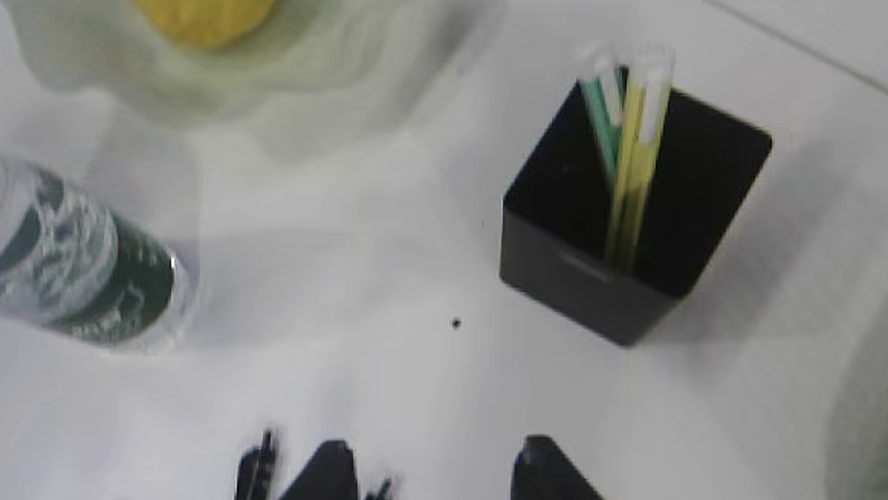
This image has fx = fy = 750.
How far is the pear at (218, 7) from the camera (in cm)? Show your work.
True size ~ 6.5 cm
Opposite edges: (139, 7), (271, 7)
Apparent size = 271 - 139 = 132 px
Distance = focal length * true size / apparent size = 750 * 6.5 / 132 = 36.9 cm
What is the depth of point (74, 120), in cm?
41.8
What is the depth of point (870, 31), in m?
0.387
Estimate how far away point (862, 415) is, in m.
0.341
